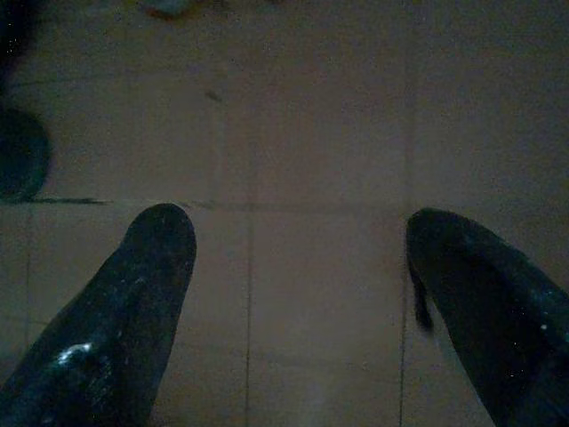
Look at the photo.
**how far is it the surface at (x=371, y=170) to the surface at (x=146, y=106)
Use meters. A rough figure will do. Answer in JSON.**
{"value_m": 0.52}

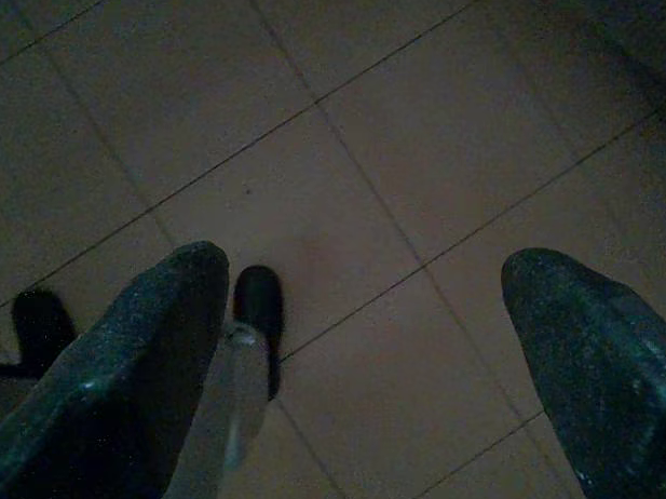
**how far is it the surface at (x=394, y=125) to the surface at (x=381, y=224)
Use meters. A rough figure will do. Answer in JSON.**
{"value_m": 0.16}

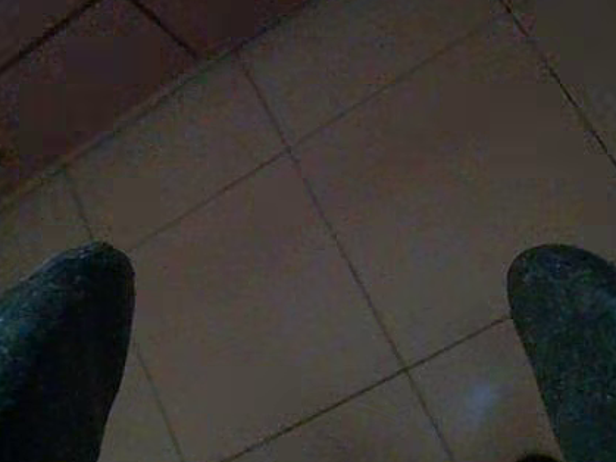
**how far is it the surface at (x=415, y=97) to the surface at (x=230, y=224)
Use meters. A rough figure will do. Answer in JSON.**
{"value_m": 0.28}

